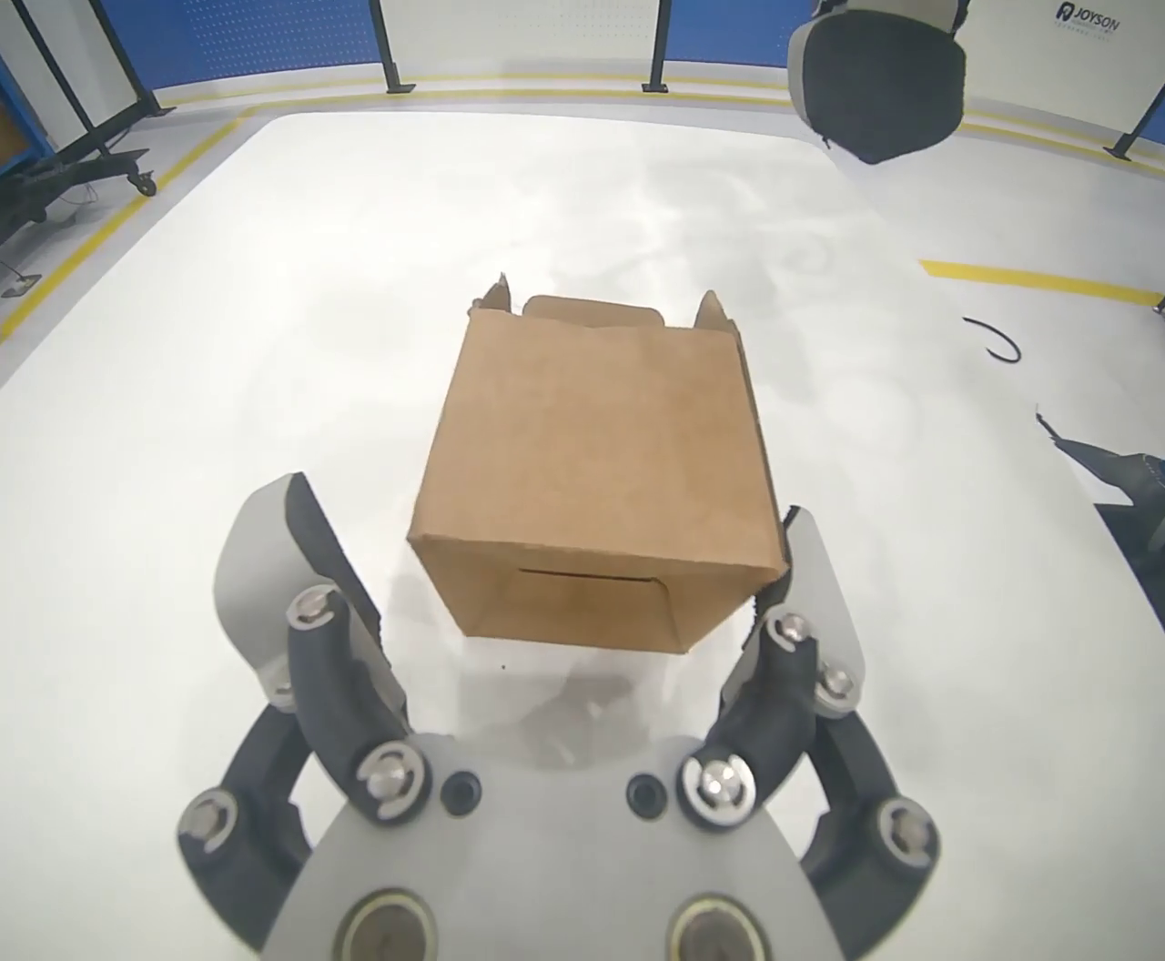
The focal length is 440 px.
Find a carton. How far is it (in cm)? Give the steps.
Location: (589, 473)
Edges: (428, 456), (771, 478)
Apparent size = sqrt((771 - 428)^2 + (478 - 456)^2) = 344 px
Real size: about 7.9 cm
Depth = focal length * real size / apparent size = 440 * 7.9 / 344 = 10.1 cm
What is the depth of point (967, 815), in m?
0.127
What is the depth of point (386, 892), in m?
0.049
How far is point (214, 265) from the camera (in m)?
0.285
